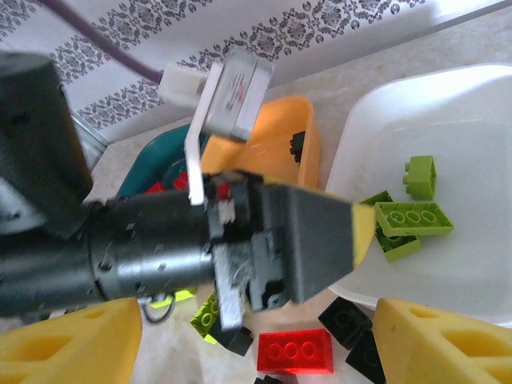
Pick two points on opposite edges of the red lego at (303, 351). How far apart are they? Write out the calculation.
Real size ≈ 6.7 cm
Edges: (258, 354), (331, 350)
Apparent size = √((331 − 258)² + (354 − 350)²) = 73 px
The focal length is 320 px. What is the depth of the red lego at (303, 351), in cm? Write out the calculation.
Depth = focal length × real size / apparent size = 320 × 6.7 / 73 = 29.4 cm
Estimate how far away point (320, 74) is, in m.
0.54
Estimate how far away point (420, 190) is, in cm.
30.0
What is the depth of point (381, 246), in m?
0.29
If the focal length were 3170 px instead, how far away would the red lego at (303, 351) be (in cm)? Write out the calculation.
Depth = focal length × real size / apparent size = 3170 × 6.7 / 73 = 290.9 cm
